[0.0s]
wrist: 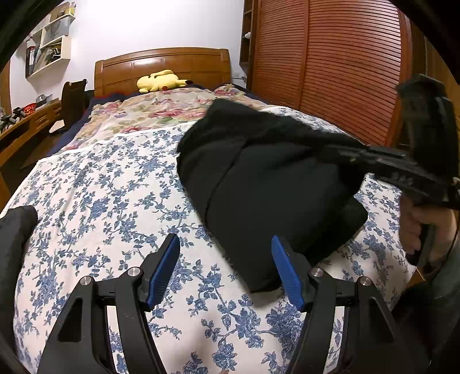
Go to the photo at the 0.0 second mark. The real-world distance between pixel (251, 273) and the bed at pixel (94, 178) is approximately 0.436 m.
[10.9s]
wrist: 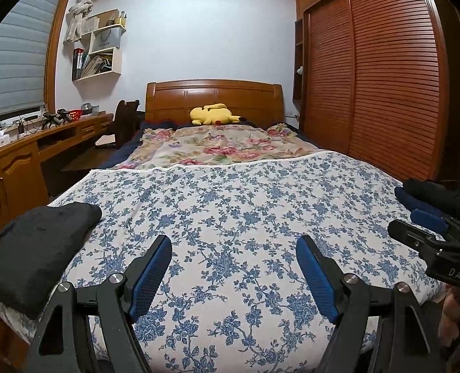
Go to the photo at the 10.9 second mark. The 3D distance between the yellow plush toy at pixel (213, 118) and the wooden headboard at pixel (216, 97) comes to 0.294 m.
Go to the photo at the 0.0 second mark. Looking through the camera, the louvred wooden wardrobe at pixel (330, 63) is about 0.680 m away.
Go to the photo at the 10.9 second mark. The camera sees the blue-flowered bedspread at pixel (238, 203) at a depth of 0.607 m.
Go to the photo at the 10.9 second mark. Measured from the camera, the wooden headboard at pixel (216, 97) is 1.888 m away.
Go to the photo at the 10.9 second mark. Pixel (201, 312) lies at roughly 0.251 m from the camera.
